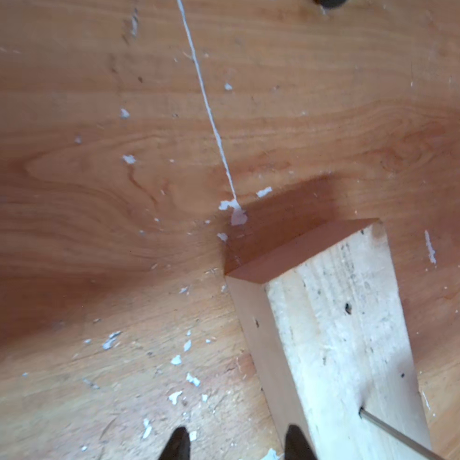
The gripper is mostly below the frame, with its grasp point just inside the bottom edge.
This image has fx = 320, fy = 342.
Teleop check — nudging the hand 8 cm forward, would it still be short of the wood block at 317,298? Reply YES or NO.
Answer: NO
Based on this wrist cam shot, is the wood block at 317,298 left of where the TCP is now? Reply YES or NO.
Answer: NO
